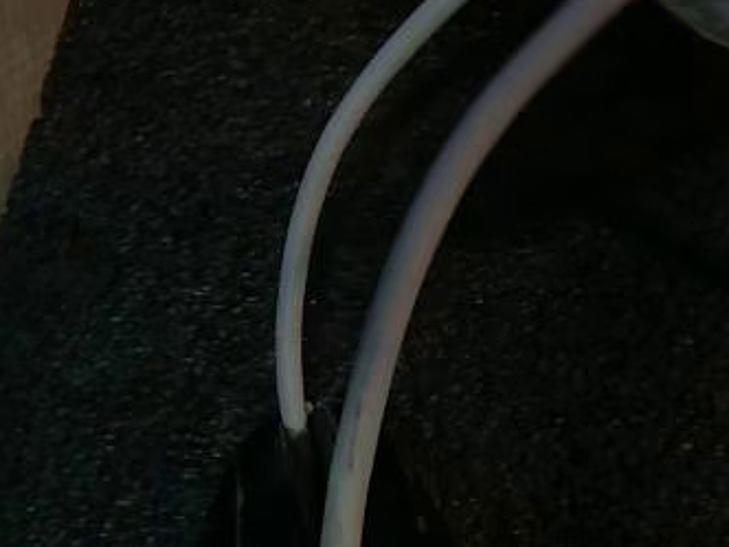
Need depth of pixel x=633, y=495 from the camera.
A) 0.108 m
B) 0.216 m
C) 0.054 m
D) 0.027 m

A

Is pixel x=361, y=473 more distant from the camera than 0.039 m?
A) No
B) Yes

B

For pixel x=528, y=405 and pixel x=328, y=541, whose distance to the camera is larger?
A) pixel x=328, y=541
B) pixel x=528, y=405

B

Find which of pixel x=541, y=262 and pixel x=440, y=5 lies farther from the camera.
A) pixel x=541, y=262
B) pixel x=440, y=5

A

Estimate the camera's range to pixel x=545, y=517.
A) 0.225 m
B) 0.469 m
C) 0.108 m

C

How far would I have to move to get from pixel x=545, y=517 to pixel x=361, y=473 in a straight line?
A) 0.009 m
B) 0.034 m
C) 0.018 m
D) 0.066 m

B

